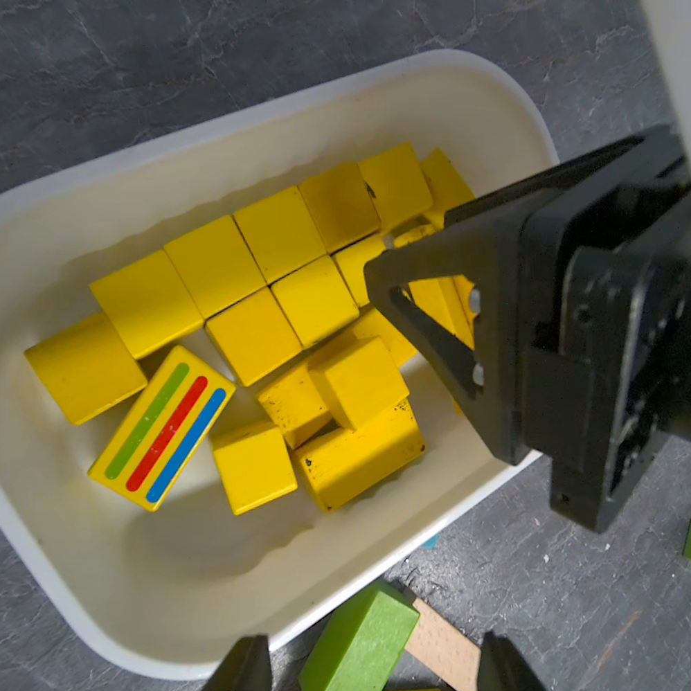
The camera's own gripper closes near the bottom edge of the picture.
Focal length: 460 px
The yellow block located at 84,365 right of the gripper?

no

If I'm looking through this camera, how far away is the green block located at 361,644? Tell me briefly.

22.0 centimeters or so.

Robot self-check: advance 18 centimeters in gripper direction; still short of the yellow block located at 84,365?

no

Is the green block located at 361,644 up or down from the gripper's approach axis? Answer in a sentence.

Move down.

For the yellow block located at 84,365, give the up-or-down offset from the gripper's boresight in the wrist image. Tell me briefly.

Estimate: 2.2 centimeters up.

